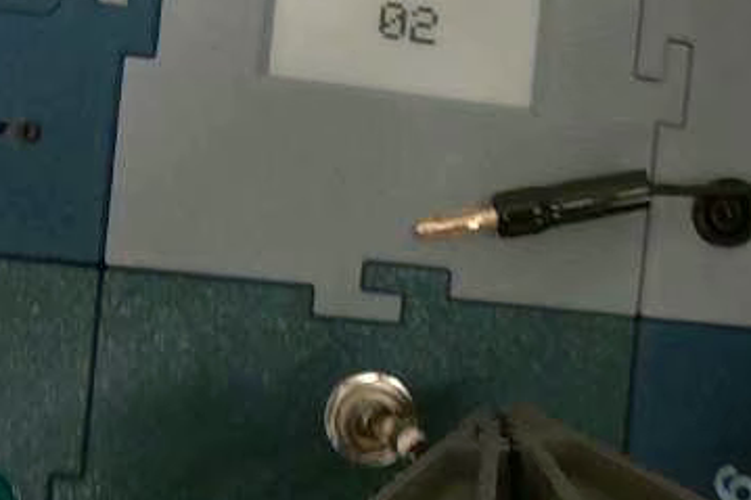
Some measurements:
Query: will need to grip the top switch, how wide is it
Result: Roughly 0.7 inches.
Query: Give the depth of the top switch relative to the camera.
Result: Roughly 6.8 inches.
